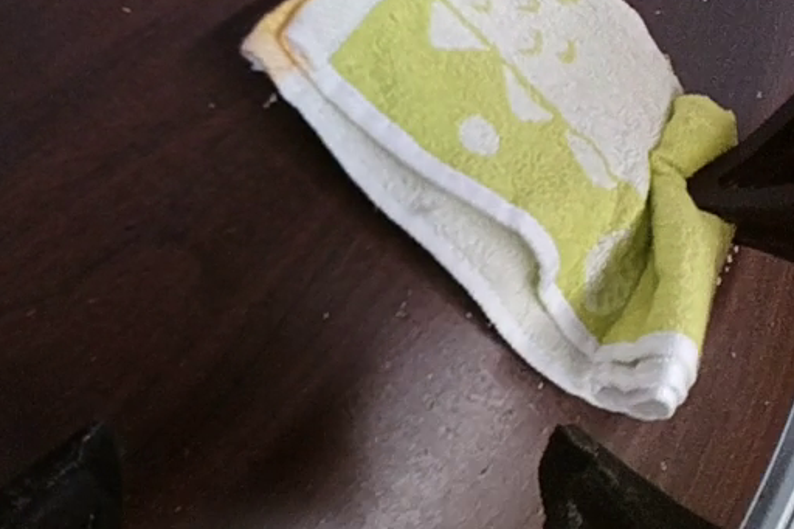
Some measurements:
Distance from the fingertips to the towel at (493, 96): 4.5 inches.
